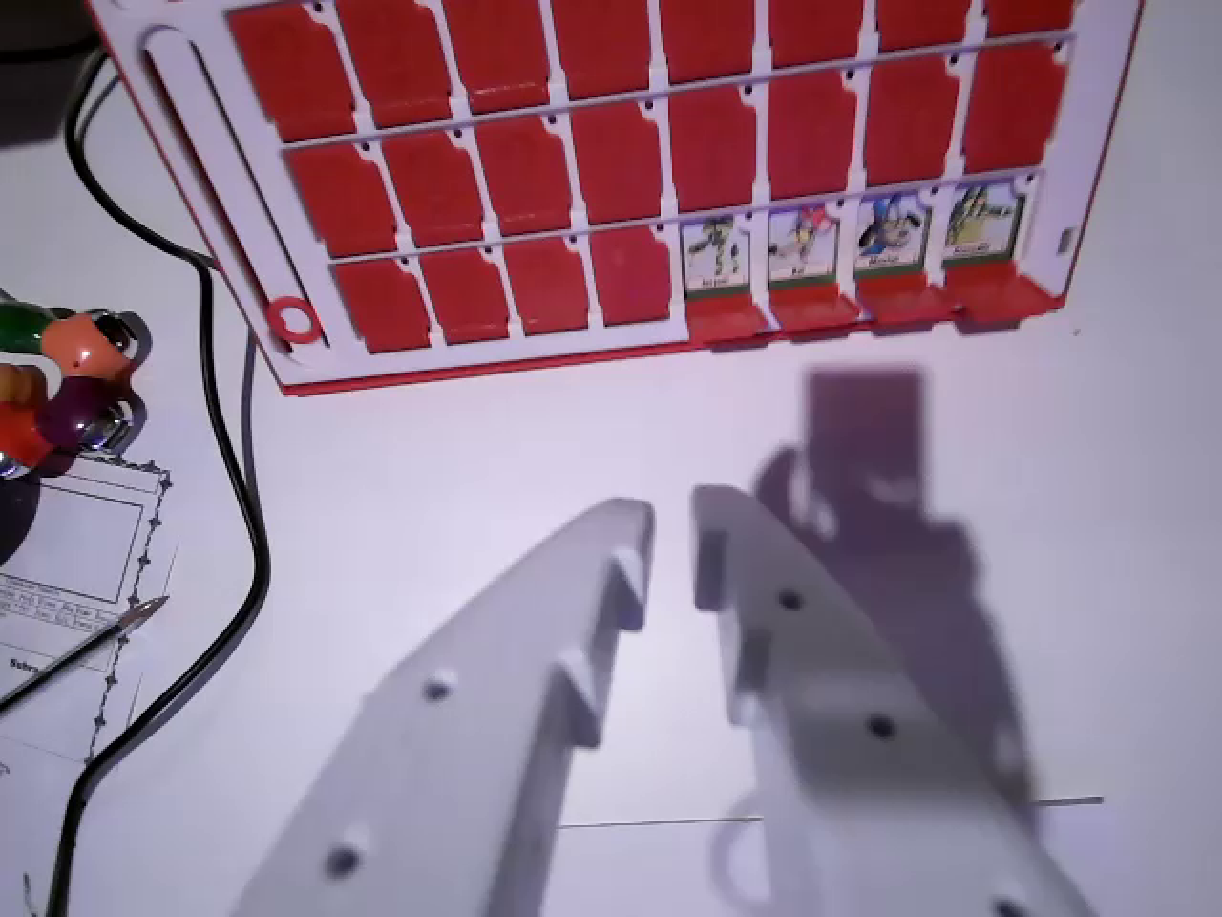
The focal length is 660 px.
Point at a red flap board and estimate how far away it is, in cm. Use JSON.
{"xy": [384, 300], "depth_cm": 24.8}
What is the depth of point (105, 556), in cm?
27.7
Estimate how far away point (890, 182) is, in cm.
22.5
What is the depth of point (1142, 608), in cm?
23.7
